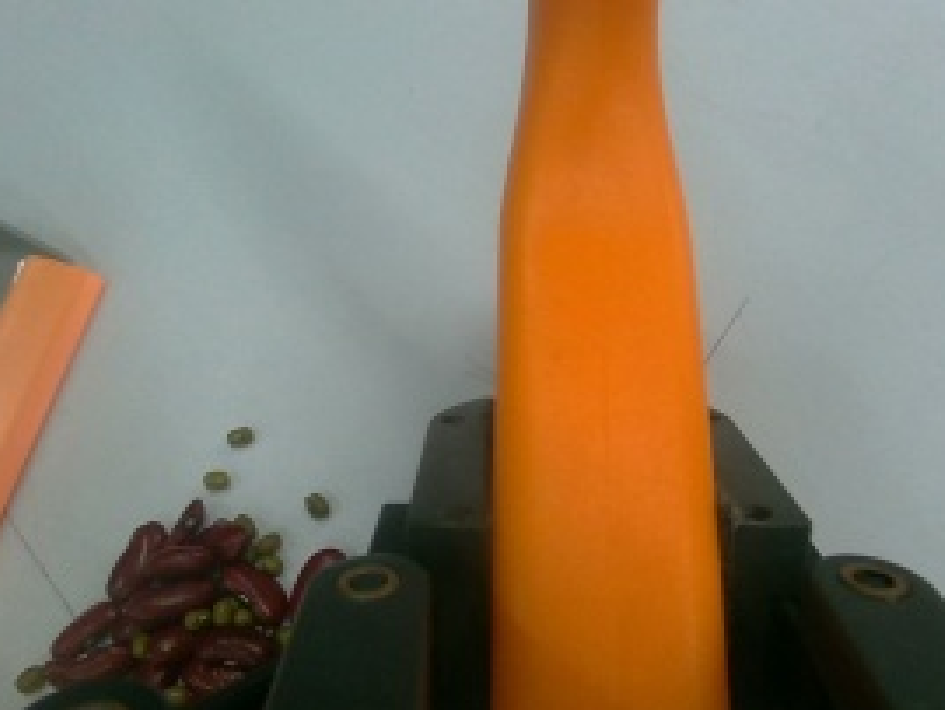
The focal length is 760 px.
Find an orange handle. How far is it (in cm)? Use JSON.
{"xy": [607, 599], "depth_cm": 7.3}
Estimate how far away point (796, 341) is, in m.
0.172
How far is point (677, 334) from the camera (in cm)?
8.3
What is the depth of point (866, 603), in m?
0.068
